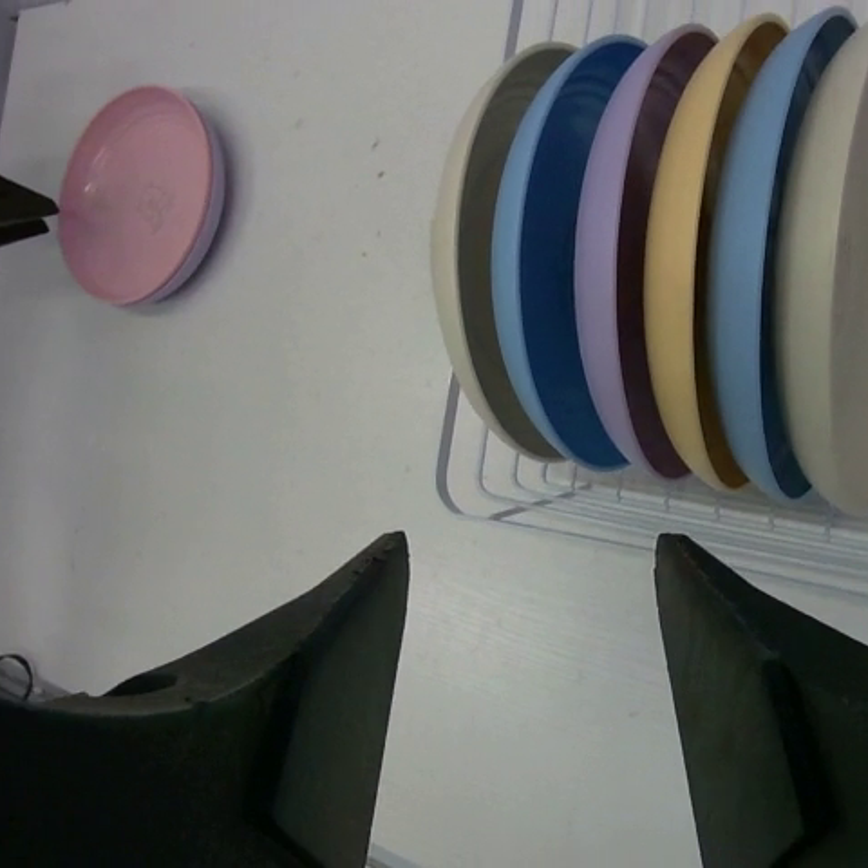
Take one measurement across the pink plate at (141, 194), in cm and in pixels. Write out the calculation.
Physical span ≈ 19.6 cm
Edges: (115, 303), (168, 91)
Span in pixels = √((168 - 115)² + (303 - 91)²) = 219 px
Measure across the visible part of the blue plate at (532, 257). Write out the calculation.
Physical span ≈ 15.1 cm
Edges: (554, 445), (571, 55)
Span in pixels = √((571 - 554)² + (445 - 55)²) = 390 px
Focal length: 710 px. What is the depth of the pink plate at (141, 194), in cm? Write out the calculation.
Distance from the camera = focal length × physical span / span in pixels = 710 × 19.6 / 219 = 63.5 cm
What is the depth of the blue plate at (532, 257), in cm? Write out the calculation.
Distance from the camera = focal length × physical span / span in pixels = 710 × 15.1 / 390 = 27.5 cm
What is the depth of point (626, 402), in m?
0.264
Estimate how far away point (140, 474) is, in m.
0.636
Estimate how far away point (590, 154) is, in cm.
25.3
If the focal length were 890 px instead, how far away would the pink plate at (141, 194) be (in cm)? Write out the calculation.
Distance from the camera = focal length × physical span / span in pixels = 890 × 19.6 / 219 = 79.7 cm
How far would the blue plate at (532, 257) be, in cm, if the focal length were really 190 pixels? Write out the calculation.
Distance from the camera = focal length × physical span / span in pixels = 190 × 15.1 / 390 = 7.4 cm
